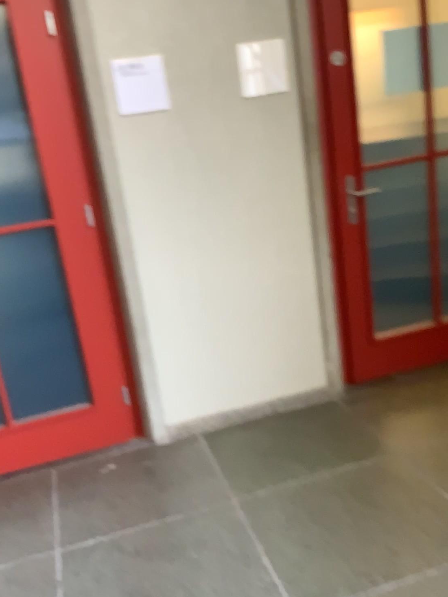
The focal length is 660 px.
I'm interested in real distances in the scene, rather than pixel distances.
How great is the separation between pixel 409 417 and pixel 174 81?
1.83 m

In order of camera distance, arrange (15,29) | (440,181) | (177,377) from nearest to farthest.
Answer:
(15,29) → (177,377) → (440,181)

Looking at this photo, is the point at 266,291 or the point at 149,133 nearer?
the point at 149,133

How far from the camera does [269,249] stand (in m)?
3.09

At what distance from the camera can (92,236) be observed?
2949 mm

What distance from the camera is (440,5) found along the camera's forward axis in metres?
3.13

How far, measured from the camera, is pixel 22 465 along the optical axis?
305 centimetres

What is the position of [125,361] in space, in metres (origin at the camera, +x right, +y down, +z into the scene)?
(-0.46, 0.30, 3.10)

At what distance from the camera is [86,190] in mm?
2910

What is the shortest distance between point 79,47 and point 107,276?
3.15ft

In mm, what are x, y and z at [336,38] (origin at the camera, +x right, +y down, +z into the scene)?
(503, -1163, 2990)

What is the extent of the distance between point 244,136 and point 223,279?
647 mm

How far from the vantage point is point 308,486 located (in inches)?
103

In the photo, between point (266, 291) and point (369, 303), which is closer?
point (266, 291)

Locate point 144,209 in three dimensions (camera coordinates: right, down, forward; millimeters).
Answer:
(-346, -385, 2883)

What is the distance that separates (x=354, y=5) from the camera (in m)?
2.99

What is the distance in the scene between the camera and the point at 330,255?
3.23 meters

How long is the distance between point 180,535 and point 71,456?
884 millimetres

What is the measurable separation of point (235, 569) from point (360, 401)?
1.32 metres

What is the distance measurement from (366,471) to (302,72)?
173cm

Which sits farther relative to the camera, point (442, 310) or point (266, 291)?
point (442, 310)

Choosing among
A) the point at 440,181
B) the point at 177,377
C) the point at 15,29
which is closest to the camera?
the point at 15,29

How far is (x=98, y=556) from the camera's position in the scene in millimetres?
2366
